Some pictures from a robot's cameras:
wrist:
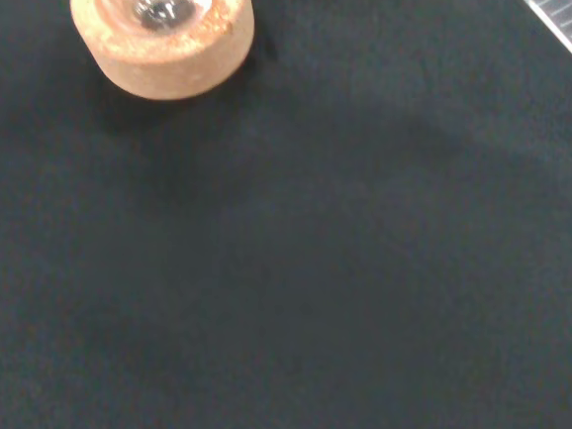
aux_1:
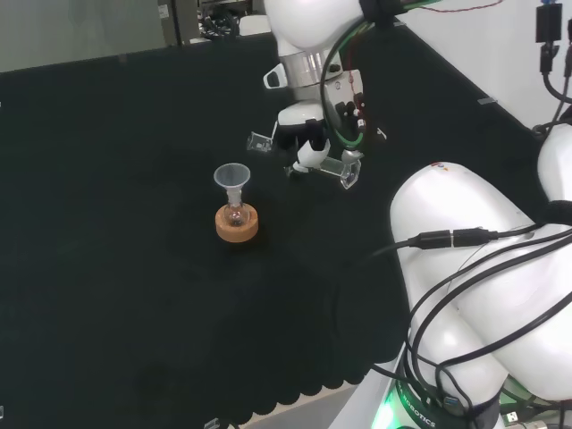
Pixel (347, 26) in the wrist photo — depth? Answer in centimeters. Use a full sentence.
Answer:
From where the picture was taken, pixel (347, 26) in the wrist photo is about 29.0 cm away.
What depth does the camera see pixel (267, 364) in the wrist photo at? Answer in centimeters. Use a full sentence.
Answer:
From the lens, pixel (267, 364) in the wrist photo is about 23.7 cm away.
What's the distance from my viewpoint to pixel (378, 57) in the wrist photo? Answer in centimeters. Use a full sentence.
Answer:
The photo places pixel (378, 57) in the wrist photo at a depth of 28.3 cm.
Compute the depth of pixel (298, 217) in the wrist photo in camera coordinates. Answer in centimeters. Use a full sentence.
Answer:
Pixel (298, 217) in the wrist photo has a depth from the camera of 25.7 cm.
